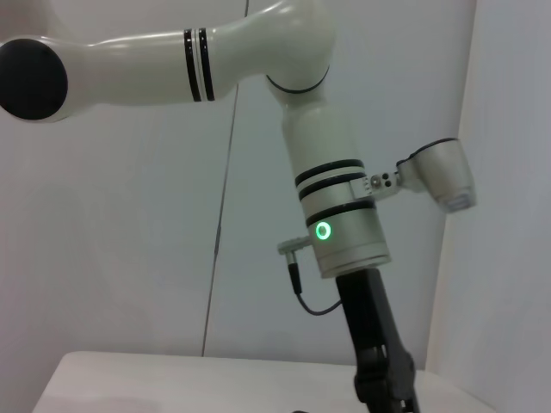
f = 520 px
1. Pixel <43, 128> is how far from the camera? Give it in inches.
28.3 inches
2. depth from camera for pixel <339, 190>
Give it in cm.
40.9 centimeters
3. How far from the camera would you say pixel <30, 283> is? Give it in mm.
729 millimeters
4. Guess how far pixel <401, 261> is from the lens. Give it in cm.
85.4 centimeters
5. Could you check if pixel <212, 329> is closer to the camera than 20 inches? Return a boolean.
false
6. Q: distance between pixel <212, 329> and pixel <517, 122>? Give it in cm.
53.6 centimeters
